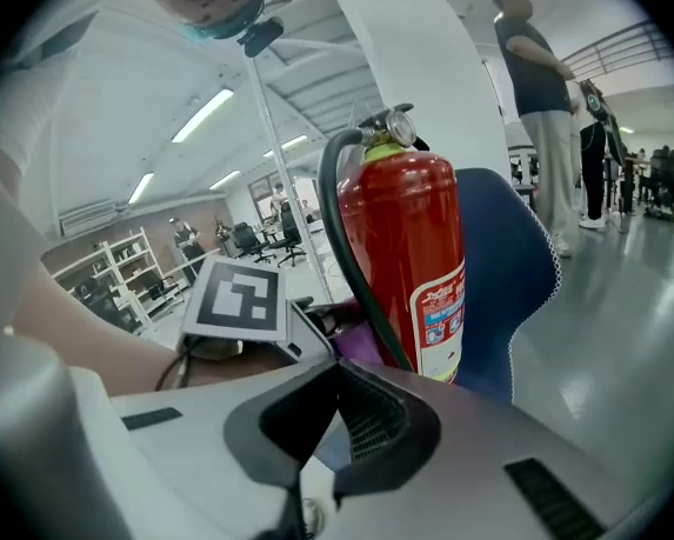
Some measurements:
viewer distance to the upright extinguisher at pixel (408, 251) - 5 in
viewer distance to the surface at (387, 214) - 5 in
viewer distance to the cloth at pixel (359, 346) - 8 in
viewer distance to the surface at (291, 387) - 3 in
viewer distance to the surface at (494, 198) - 10 in
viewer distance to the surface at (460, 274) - 6 in
